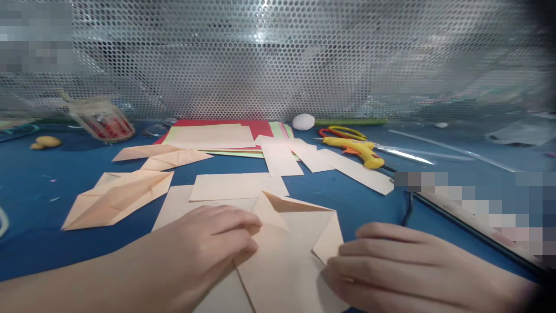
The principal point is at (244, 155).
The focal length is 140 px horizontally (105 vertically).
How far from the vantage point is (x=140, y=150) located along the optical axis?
267 mm

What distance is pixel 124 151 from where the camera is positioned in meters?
0.26

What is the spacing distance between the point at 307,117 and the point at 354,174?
232mm

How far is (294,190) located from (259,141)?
17.9 cm

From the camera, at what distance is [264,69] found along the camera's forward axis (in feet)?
1.41

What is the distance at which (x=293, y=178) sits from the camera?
24.3cm

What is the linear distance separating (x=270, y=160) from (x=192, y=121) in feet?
1.05

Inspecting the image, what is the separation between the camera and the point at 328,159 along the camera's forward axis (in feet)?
0.94

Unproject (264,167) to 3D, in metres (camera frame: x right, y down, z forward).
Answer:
(0.038, 0.030, 0.264)

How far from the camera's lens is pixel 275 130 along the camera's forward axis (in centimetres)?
40.7

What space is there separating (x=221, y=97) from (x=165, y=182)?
432 mm

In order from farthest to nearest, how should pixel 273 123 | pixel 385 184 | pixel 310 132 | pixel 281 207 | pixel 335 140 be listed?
pixel 273 123, pixel 310 132, pixel 335 140, pixel 385 184, pixel 281 207

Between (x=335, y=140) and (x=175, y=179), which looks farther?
(x=335, y=140)

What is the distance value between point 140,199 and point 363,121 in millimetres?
624

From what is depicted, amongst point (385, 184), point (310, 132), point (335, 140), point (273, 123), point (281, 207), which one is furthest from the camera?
point (273, 123)

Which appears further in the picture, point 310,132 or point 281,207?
point 310,132

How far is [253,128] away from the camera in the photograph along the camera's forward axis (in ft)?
1.34

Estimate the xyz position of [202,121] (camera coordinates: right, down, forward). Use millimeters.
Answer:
(-137, -147, 450)

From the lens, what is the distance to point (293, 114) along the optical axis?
0.53m

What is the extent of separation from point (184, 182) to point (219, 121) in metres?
0.31

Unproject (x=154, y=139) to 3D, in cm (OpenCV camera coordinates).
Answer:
(-23.7, -5.9, 36.4)

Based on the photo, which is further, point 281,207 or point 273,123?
point 273,123

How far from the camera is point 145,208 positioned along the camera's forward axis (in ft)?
0.62
